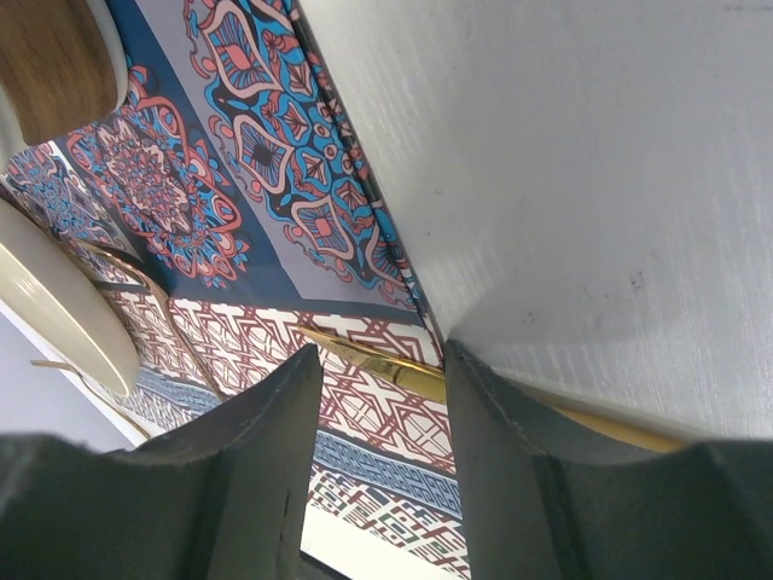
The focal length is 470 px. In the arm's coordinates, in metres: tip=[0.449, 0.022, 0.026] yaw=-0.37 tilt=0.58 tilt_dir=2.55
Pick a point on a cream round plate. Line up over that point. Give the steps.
Cream round plate: pixel (44, 286)
Where the gripper would land: (400, 331)
Offset right in the picture ≈ -0.232 m
Offset up in the picture ≈ -0.071 m, after correcting for the viewing angle (in raw pixels, the point is above the landing spot)
Picture right, in the arm's axes = (cos(yaw), sin(yaw)) = (cos(-0.37), sin(-0.37)) = (0.932, -0.362)
Picture up, in the arm's axes = (-sin(yaw), cos(yaw)) = (0.362, 0.932)
Move = offset right * picture right + offset up * picture up = -0.232 * (0.932, -0.362) + (-0.071) * (0.362, 0.932) = (-0.242, 0.018) m
New position = tip + move = (0.449, 0.022) + (-0.242, 0.018) = (0.207, 0.040) m
Distance to move = sqrt((-0.242)^2 + 0.018^2) = 0.243 m
Lined up to begin with (within 0.02 m)? 0.243 >= 0.02, so no
